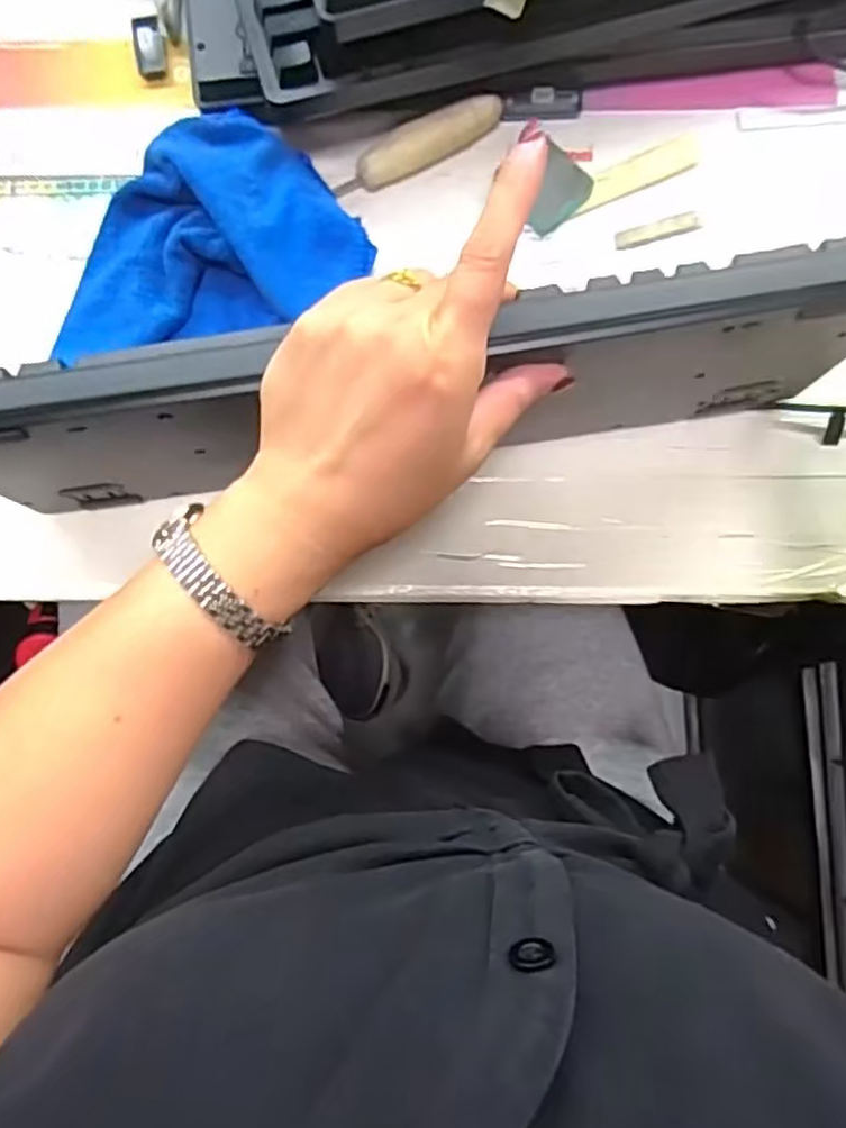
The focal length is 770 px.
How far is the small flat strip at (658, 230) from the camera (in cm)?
46.2
